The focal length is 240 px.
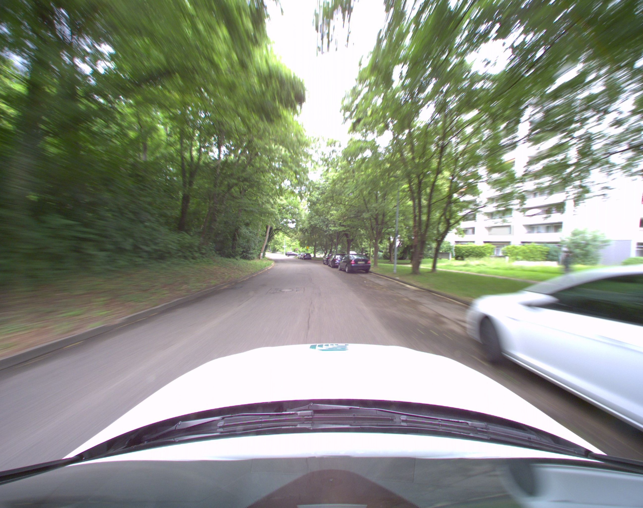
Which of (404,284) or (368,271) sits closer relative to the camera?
(404,284)

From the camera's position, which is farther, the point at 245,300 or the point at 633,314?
the point at 245,300

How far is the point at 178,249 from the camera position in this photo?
1191cm

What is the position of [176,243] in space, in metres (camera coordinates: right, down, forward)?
(-7.44, -0.43, 12.01)

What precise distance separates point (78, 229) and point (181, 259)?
5.37 meters

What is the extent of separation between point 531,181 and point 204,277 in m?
16.1

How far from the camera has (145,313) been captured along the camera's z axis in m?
5.92

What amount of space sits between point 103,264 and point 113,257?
866mm

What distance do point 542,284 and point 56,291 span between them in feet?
29.5

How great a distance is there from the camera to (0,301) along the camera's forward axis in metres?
4.45

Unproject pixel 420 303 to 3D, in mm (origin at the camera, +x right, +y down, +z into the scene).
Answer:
(2749, 1460, 7008)

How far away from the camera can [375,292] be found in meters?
9.02

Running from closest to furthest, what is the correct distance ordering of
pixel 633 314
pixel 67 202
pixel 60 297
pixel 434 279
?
pixel 633 314 → pixel 60 297 → pixel 67 202 → pixel 434 279

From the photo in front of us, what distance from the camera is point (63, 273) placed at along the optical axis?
6.16 metres

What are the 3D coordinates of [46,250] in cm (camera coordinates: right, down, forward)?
(-694, -4, 596)

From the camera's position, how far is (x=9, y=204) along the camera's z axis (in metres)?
6.43

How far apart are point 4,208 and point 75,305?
303 cm

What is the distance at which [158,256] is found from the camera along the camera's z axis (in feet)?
35.6

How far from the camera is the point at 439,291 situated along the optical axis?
856cm

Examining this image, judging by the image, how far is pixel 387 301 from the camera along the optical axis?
7407 mm

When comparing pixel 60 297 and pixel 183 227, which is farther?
pixel 183 227

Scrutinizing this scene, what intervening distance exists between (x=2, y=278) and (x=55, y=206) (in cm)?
422

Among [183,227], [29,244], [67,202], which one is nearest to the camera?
[29,244]
